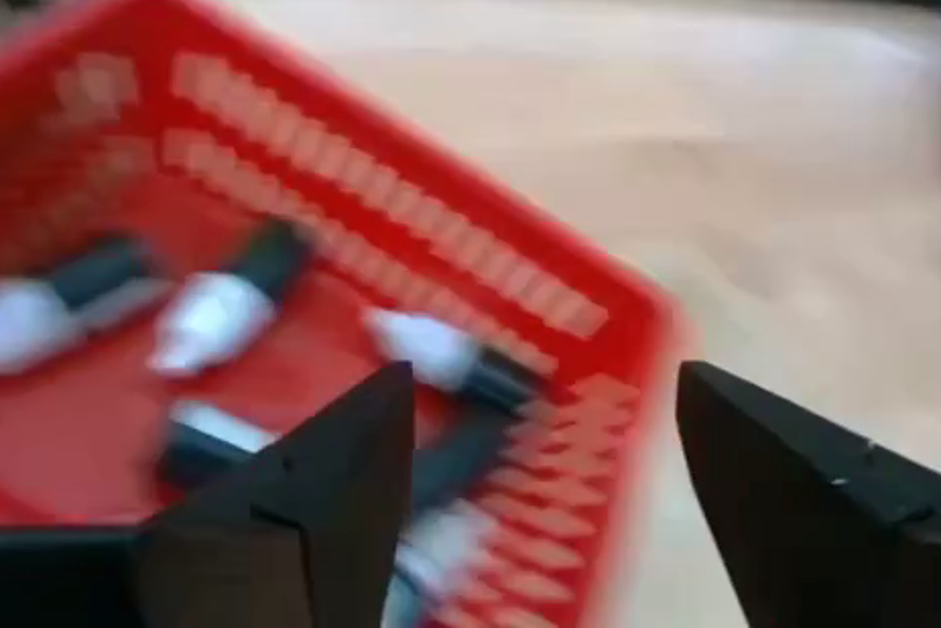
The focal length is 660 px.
Input: How far ahead along the tool axis is the basket near x=145, y=122 from the TCP?
A: 33.3 cm
B: 7.9 cm
C: 68.6 cm
D: 16.2 cm
Output: B
Input: Compute the x-y correction (end-effector frame, no approach) needed to point the gripper at the basket near x=145, y=122.
A: left 9.9 cm, down 3.3 cm
B: right 9.9 cm, up 3.3 cm
C: right 9.9 cm, down 3.3 cm
D: left 9.9 cm, up 3.3 cm
Output: D
